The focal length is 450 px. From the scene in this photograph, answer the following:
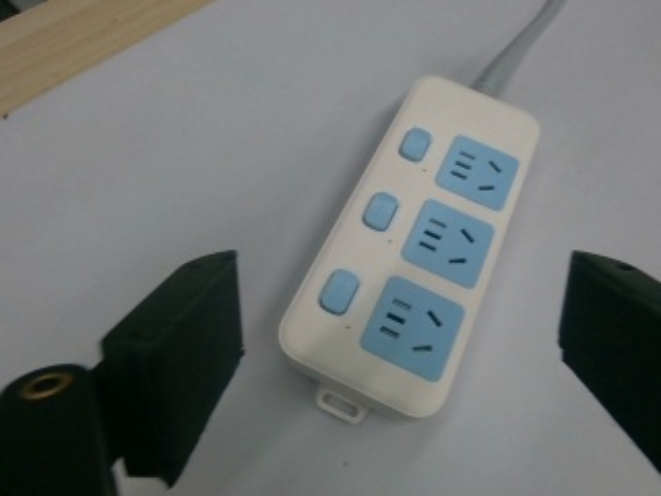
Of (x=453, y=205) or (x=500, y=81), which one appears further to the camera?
(x=500, y=81)

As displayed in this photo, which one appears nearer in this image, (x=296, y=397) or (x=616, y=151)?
(x=296, y=397)

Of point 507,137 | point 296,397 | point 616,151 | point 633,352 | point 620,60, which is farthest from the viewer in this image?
point 620,60

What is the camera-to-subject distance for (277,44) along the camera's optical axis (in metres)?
0.28

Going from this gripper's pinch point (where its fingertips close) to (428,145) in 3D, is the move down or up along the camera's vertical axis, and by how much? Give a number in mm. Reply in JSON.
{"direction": "up", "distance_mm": 57}

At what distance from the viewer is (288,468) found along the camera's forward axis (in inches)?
7.20

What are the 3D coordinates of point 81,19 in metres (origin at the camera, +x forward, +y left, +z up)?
(0.309, 0.165, 0.152)

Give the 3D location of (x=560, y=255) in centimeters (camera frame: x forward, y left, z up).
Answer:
(22.6, -12.1, -0.4)

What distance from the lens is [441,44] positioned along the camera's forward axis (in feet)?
0.94

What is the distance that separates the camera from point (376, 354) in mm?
173

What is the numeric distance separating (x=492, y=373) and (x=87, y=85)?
0.27 meters

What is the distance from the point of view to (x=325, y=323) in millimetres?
178

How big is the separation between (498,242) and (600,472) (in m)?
0.11

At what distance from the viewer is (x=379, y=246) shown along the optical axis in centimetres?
19.2

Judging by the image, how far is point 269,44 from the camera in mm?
281

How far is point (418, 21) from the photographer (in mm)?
295

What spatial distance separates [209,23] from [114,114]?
86mm

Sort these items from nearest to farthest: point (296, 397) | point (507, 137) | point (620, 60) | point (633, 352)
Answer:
point (633, 352), point (296, 397), point (507, 137), point (620, 60)

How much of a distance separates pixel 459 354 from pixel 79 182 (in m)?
0.20

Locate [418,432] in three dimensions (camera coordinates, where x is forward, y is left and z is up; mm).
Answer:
(190, -38, -79)

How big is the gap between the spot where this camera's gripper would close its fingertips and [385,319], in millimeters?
70

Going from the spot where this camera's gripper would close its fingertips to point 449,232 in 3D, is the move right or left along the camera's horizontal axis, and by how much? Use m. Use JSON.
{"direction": "right", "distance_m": 0.035}

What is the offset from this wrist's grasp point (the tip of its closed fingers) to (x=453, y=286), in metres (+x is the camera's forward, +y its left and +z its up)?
(0.073, -0.034, -0.009)

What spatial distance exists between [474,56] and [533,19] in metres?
0.06

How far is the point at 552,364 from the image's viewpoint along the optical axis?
0.20 metres

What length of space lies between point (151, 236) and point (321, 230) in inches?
3.25

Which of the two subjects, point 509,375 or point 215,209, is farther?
point 215,209
